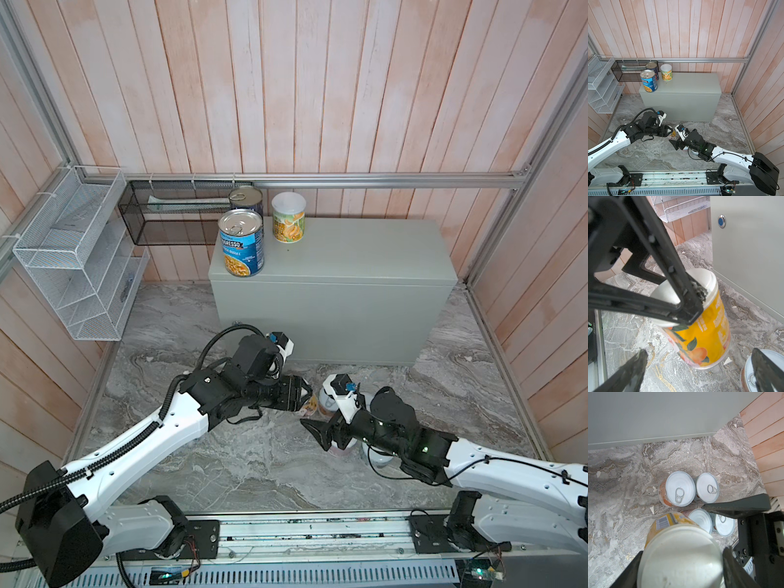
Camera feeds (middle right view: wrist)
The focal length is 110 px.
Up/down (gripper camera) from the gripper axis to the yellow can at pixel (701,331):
up
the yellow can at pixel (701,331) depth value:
0.08 m
